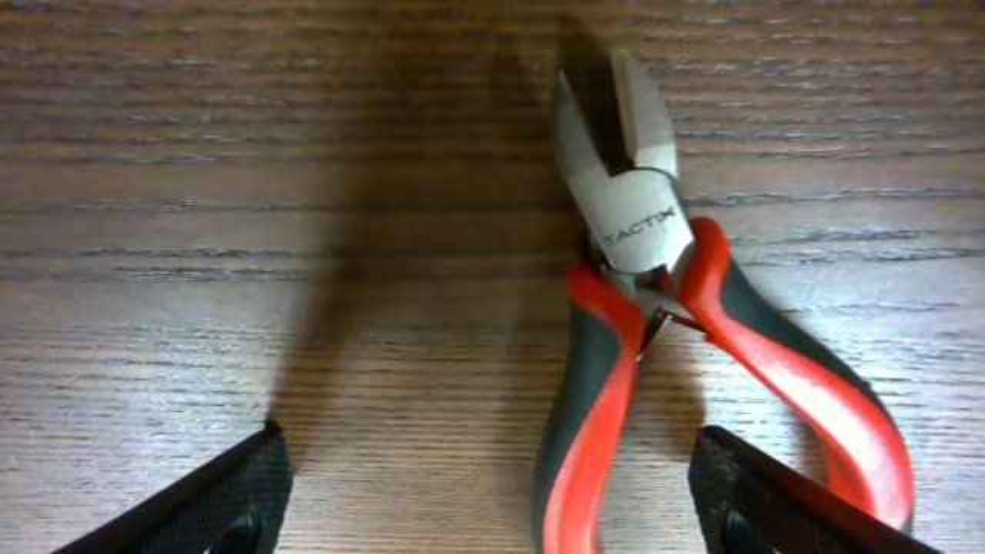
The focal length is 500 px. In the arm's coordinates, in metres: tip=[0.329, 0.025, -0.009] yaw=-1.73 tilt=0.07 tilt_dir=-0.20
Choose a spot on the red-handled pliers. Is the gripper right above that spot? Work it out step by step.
Red-handled pliers: pixel (651, 243)
Going straight down, the gripper lands at: (489, 445)
Offset right in the image: about 0.024 m
Offset up in the image: about 0.044 m
Image right, in the arm's axes = (cos(yaw), sin(yaw)) = (cos(-1.73), sin(-1.73)) = (-0.159, -0.987)
Image up, in the arm's axes = (-sin(yaw), cos(yaw)) = (0.987, -0.159)
Move = offset right * image right + offset up * image up = 0.024 * (-0.159, -0.987) + 0.044 * (0.987, -0.159) = (0.040, -0.031) m
Goal = tip + move = (0.329, 0.025) + (0.040, -0.031) = (0.369, -0.006) m
Distance to move = sqrt(0.040^2 + (-0.031)^2) = 0.051 m
Lined up (within 0.02 m)? 0.051 >= 0.02, so no
